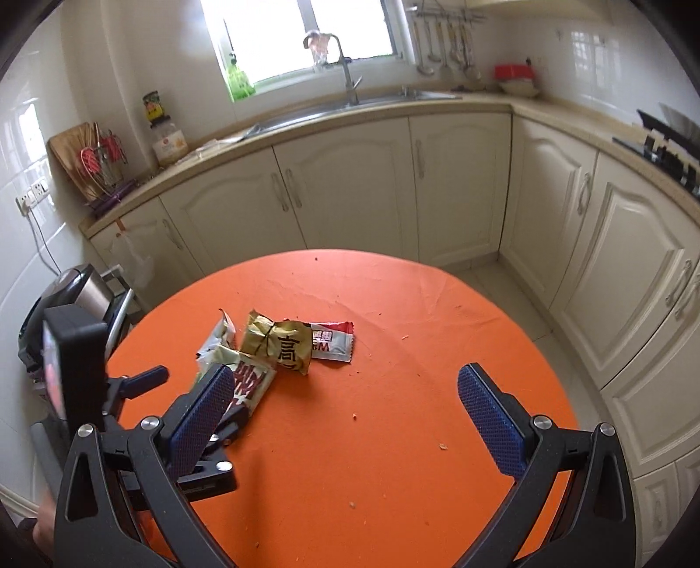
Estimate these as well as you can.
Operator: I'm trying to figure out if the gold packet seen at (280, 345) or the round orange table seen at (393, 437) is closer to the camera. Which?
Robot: round orange table
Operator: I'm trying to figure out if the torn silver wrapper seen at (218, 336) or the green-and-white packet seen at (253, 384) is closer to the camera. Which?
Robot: green-and-white packet
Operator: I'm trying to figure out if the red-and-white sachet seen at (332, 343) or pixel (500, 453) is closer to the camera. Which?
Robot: pixel (500, 453)
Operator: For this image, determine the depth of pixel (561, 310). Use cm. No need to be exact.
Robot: 78
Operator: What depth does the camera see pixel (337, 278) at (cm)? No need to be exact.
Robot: 30
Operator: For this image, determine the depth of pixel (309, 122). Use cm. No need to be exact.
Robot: 67
